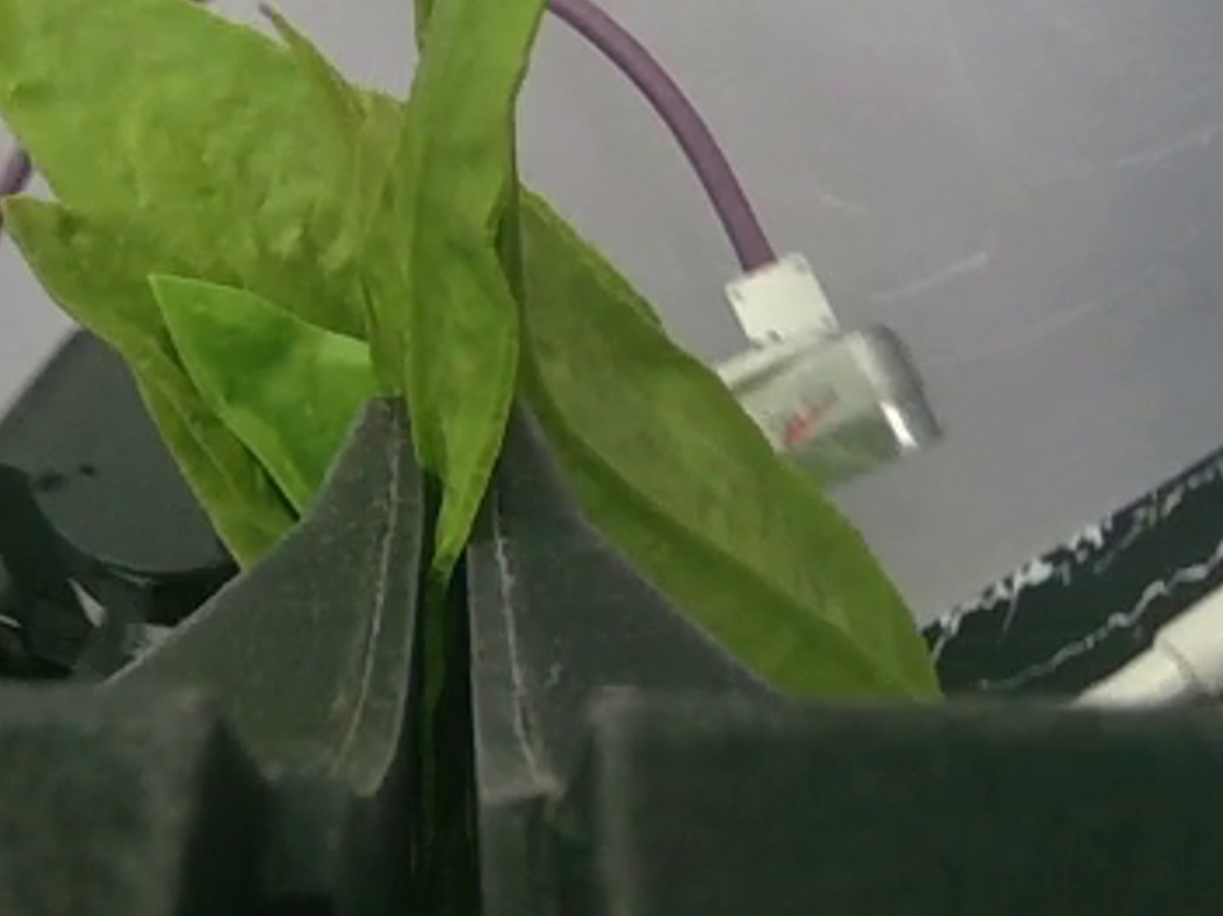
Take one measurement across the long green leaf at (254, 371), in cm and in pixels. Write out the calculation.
Actual size ≈ 1.2 cm
Endpoints: (213, 405), (311, 326)
Apparent size = √((311 - 213)² + (405 - 326)²) = 126 px
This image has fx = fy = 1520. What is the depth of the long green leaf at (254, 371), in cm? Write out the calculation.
Depth = focal length · actual size / apparent size = 1520 · 1.2 / 126 = 14.5 cm
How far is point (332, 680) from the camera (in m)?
0.080
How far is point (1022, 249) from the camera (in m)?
0.737
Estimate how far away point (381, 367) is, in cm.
13.8
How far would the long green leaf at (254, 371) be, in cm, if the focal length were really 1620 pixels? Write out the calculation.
Depth = focal length · actual size / apparent size = 1620 · 1.2 / 126 = 15.4 cm
